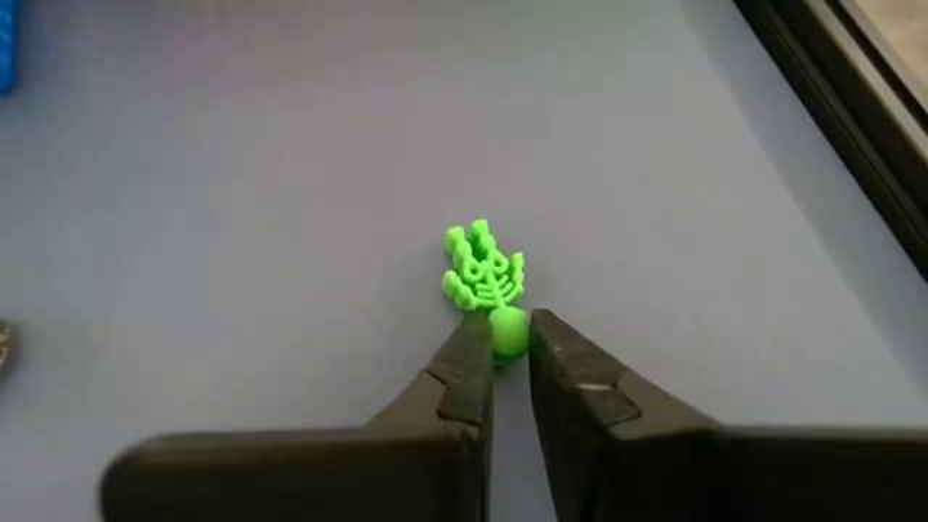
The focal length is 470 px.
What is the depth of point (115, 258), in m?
0.111
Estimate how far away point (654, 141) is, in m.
0.148
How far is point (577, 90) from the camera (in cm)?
15.2
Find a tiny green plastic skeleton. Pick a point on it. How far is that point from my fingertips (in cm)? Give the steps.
Where the fingertips would meet: pixel (506, 341), depth ≈ 10.9 cm
Tiny green plastic skeleton: pixel (485, 282), depth ≈ 11.4 cm
Ahead = object depth - fingertip depth = 11.4 - 10.9 = 0.5 cm
Right of the fingertips ≈ -0.5 cm
Down from the fingertips ≈ -1.4 cm
Distance = sqrt(ahead^2 + right^2 + down^2) = sqrt(0.5^2 + (-0.5)^2 + (-1.4)^2) = 1.6 cm
